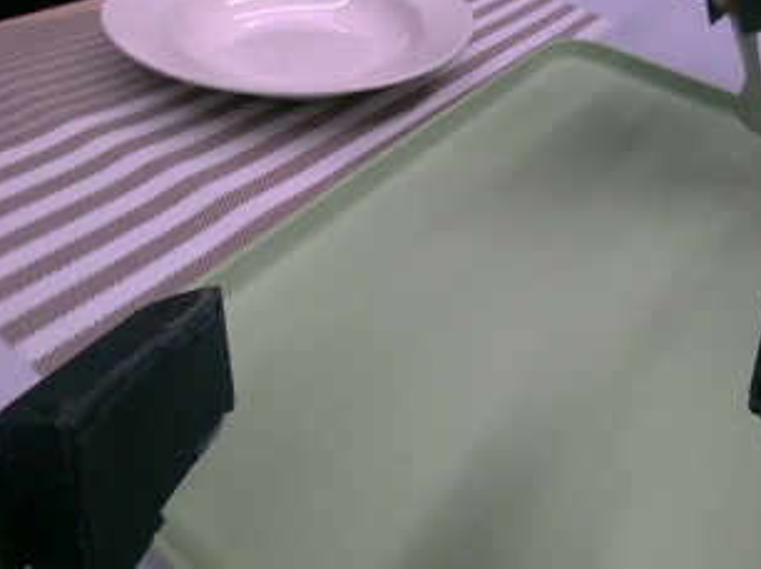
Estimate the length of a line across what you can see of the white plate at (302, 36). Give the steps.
Actual span ≈ 19.2 cm
Opposite edges: (108, 34), (468, 34)
Span in pixels = 468 - 108 = 360 px
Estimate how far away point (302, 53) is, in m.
0.34
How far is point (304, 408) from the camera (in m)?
0.18
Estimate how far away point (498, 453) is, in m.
0.18
